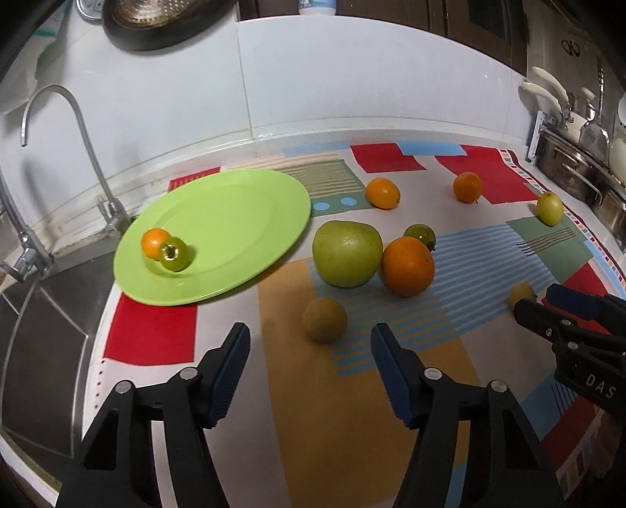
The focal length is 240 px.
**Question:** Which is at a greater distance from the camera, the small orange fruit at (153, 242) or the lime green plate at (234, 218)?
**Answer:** the lime green plate

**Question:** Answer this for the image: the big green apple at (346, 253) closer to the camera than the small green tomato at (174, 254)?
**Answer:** yes

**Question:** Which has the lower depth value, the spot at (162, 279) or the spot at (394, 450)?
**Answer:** the spot at (394, 450)

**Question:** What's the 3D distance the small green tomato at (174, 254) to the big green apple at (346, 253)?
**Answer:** around 14 centimeters

